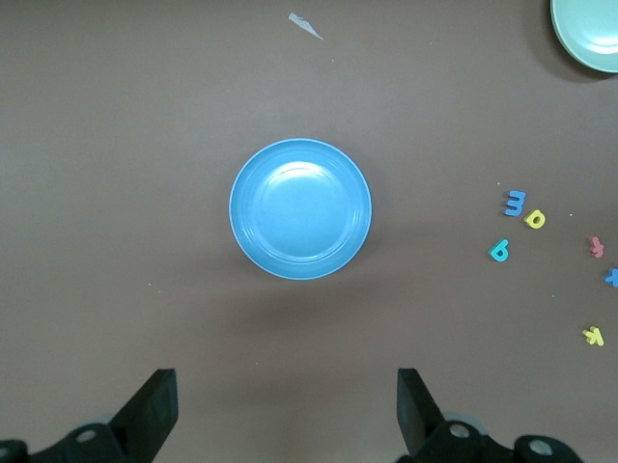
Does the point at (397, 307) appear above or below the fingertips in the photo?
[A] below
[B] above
[B] above
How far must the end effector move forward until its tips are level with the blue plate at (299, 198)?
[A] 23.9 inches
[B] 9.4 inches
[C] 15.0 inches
[C] 15.0 inches
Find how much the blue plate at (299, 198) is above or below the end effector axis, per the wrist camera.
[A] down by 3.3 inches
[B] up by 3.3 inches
[B] up by 3.3 inches
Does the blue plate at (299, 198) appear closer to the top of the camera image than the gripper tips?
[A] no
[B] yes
[B] yes
